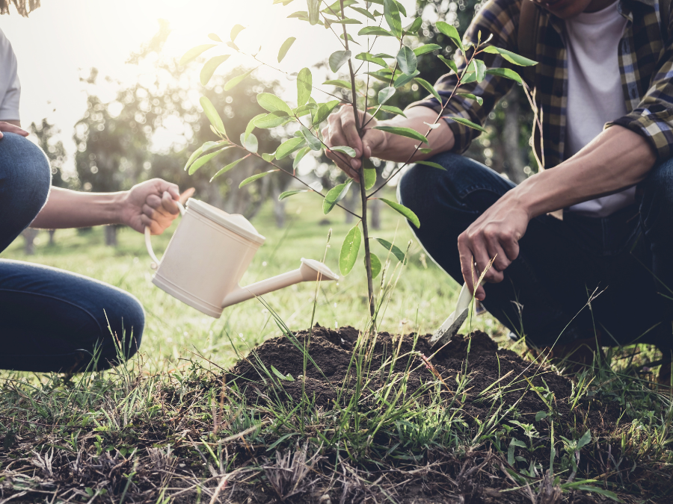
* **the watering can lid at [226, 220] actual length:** 141 mm.
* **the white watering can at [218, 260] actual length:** 315 mm.
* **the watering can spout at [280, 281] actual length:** 183 mm.
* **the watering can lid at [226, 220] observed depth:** 896 mm.
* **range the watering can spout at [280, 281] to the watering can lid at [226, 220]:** 134 mm.
